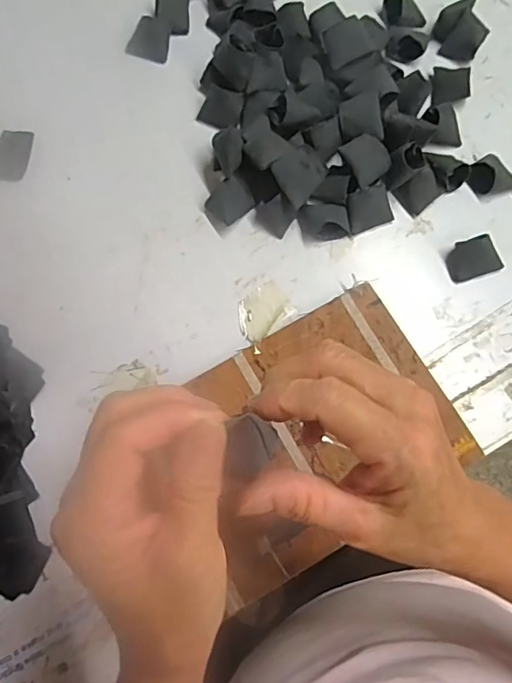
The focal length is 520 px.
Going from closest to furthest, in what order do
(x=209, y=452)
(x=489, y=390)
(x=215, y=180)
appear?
(x=209, y=452) < (x=489, y=390) < (x=215, y=180)

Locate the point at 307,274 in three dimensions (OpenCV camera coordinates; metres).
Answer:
(0.048, -0.062, 0.480)

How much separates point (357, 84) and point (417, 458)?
40.9 cm

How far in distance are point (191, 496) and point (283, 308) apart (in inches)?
11.82

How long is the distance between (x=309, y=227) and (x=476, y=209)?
16.2cm

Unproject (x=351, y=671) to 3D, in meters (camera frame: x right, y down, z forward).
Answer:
(0.063, 0.218, 0.340)

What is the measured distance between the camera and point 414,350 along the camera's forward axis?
451 millimetres

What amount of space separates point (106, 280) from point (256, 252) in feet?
0.471

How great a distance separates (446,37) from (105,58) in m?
0.355

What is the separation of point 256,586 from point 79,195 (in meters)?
0.394

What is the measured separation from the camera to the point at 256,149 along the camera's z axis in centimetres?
47.0

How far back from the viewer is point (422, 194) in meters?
0.486

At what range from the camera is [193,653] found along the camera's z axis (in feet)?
0.631

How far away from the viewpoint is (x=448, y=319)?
467 millimetres

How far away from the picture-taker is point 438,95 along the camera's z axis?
523 millimetres

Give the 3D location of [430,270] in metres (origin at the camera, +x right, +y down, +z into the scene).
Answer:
(0.163, -0.066, 0.483)

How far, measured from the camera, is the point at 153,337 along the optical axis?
0.470 meters

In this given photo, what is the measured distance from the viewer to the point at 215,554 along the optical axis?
7.52 inches

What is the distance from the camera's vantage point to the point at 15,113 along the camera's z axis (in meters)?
0.532

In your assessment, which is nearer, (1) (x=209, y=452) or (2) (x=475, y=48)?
(1) (x=209, y=452)

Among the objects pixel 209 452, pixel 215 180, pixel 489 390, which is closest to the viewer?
pixel 209 452

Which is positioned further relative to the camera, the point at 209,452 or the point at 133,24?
the point at 133,24

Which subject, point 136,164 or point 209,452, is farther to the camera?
point 136,164
